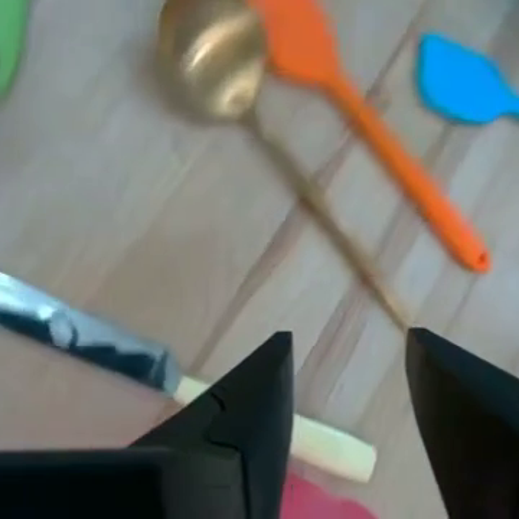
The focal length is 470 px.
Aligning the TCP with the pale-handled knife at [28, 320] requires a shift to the left.
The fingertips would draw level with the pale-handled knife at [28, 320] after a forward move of 5.4 cm.
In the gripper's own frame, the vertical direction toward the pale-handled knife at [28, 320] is down.
